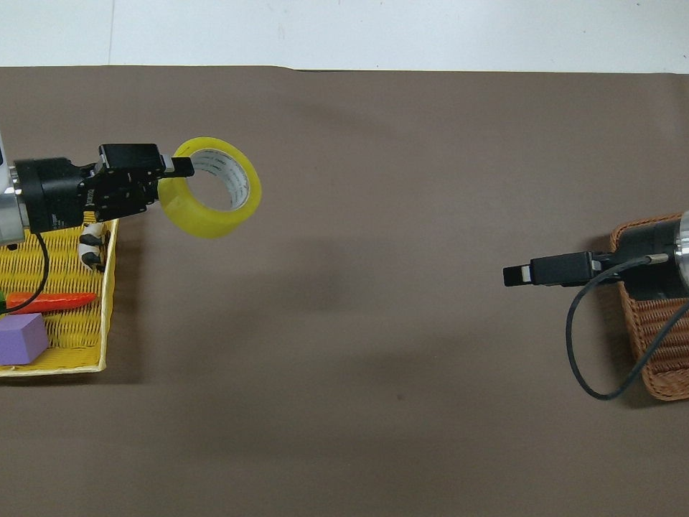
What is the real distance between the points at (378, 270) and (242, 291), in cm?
24.5
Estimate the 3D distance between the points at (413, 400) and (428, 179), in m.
0.394
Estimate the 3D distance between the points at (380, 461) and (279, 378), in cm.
22.0
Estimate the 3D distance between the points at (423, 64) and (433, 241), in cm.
34.4
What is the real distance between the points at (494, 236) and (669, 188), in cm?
33.1
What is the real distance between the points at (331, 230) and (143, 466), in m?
0.513
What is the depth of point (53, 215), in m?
0.482
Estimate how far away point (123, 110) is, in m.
0.924
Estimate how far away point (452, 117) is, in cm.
92.5
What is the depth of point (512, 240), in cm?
89.2
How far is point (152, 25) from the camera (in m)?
0.941
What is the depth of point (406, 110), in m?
0.920
